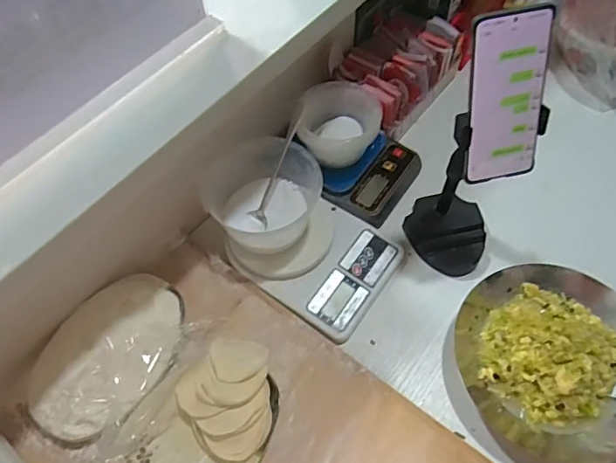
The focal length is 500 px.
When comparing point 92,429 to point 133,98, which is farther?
point 92,429

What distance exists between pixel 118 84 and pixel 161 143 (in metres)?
0.08

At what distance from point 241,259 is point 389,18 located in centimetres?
47.4

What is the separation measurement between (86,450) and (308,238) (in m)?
0.36

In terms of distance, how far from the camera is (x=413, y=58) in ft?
2.53

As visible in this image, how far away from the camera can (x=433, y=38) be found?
2.596ft

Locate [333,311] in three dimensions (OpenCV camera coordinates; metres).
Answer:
(0.033, 0.101, 0.629)

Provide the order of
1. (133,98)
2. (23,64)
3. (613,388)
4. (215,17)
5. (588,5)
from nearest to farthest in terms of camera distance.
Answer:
(23,64) → (133,98) → (215,17) → (613,388) → (588,5)

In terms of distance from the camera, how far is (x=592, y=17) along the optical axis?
732 millimetres

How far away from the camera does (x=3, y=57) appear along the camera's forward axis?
0.36 m

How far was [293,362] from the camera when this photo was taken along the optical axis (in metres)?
0.58

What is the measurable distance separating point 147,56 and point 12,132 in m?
0.14

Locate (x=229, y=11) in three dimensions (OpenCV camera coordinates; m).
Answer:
(-0.081, -0.228, 0.515)

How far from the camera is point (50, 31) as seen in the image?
0.38 metres

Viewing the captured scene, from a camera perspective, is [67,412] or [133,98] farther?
[67,412]

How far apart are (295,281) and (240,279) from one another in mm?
73

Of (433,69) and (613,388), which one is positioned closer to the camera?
(613,388)

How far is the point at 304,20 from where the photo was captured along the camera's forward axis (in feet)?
1.66

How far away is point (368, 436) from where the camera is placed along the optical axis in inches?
21.20

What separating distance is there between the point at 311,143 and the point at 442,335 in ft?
1.00

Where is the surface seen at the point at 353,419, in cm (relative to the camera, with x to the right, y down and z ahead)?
(5.1, 20.9, 55.0)

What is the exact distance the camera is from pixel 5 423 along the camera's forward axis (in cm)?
55.8

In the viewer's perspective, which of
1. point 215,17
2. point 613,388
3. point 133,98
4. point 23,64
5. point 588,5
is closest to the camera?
point 23,64
